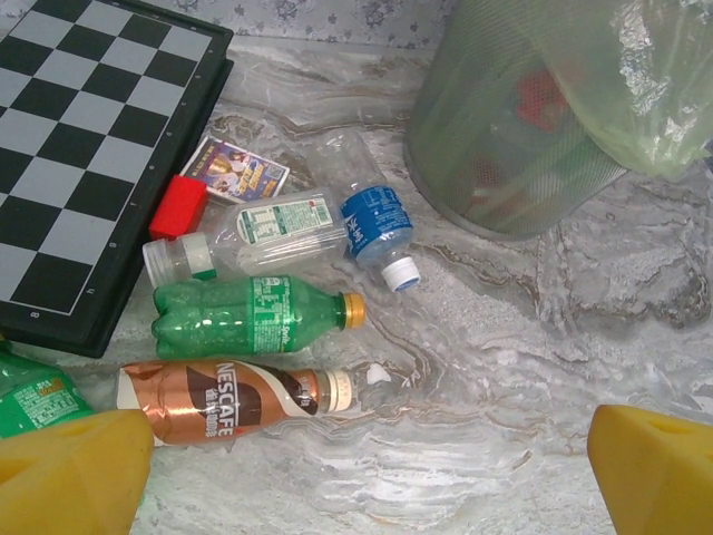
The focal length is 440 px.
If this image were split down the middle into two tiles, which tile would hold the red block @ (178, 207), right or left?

left

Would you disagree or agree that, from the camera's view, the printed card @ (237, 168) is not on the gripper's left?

disagree

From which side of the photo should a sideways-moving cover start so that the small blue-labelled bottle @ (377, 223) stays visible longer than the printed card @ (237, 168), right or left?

left

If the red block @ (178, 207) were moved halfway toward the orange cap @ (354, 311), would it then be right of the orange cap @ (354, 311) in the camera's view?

no

